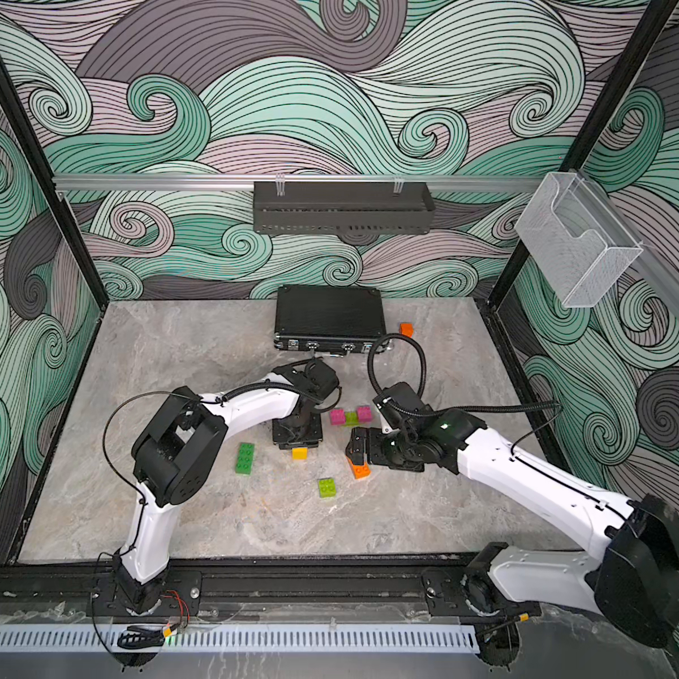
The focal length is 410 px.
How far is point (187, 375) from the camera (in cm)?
106.8
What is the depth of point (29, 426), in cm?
92.2
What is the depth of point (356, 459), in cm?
74.3
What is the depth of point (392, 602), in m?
0.74
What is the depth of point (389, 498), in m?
0.87
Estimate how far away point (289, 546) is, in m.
0.81
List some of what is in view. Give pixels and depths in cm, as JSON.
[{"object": "dark green long lego brick", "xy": [246, 455], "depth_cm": 91.1}, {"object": "white slotted cable duct", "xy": [339, 637], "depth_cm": 71.1}, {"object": "lime green small lego brick", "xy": [326, 487], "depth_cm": 86.3}]
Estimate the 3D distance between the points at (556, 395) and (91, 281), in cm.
127.7
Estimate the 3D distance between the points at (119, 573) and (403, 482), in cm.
57.5
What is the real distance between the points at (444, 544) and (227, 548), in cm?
42.6
